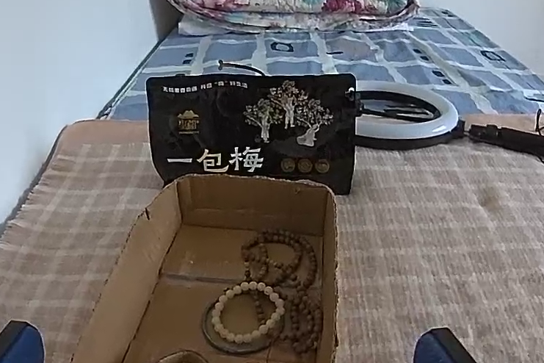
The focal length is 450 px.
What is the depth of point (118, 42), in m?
0.93
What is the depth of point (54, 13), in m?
0.64
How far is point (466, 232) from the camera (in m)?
0.44
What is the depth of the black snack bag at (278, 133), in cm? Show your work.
Actual span ≈ 23.0 cm
Endpoints: (149, 132), (353, 134)
Span in the image = sqrt((353 - 149)^2 + (134 - 132)^2) = 204 px
Distance = focal length * actual span / span in the image = 450 * 23.0 / 204 = 50.7 cm
